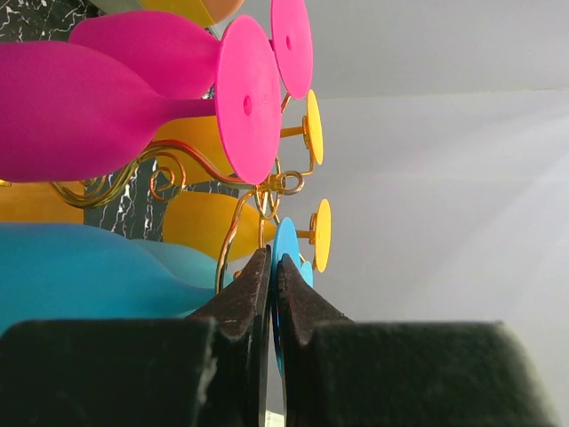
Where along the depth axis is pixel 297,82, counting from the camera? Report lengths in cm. about 24.0cm
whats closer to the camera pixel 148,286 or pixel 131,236 pixel 148,286
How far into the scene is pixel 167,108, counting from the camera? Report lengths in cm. about 18.0cm
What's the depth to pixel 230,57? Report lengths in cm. about 14.0cm
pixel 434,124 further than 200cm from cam no
